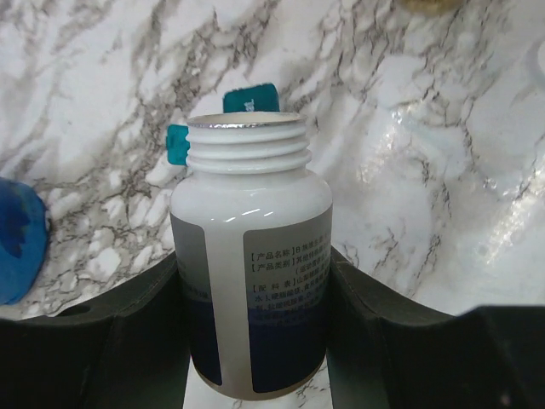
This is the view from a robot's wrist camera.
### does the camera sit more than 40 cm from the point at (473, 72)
No.

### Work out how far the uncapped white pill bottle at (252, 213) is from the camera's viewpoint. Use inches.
About 3.3 in.

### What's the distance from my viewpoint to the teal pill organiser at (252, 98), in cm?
About 23.6 cm.

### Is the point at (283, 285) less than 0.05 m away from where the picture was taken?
No.

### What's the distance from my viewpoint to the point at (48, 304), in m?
About 0.275 m.

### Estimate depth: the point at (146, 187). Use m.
About 0.271 m.

